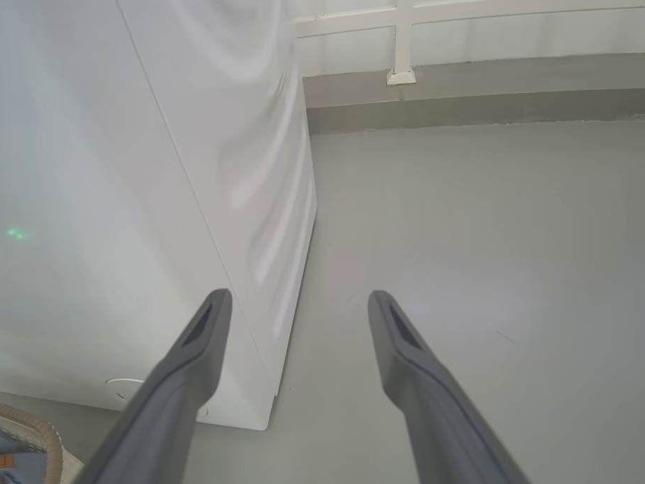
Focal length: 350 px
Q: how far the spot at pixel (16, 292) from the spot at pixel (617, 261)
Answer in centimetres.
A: About 69.6 cm.
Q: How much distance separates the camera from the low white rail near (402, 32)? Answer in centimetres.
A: About 92.3 cm.
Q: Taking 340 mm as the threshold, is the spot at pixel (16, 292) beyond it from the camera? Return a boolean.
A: False
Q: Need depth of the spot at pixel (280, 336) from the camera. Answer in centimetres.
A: About 42.3 cm.
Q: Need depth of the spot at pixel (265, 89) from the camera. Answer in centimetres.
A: About 36.3 cm.
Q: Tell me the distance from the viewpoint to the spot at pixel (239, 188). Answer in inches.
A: About 11.5 in.
